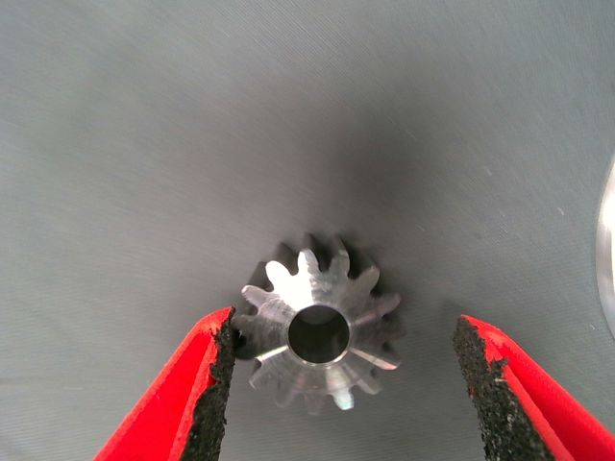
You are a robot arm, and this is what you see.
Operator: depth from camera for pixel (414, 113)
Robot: 10.2 cm
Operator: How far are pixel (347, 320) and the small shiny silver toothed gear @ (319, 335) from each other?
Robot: 0.9 cm
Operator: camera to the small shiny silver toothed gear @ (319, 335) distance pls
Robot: 10.0 cm
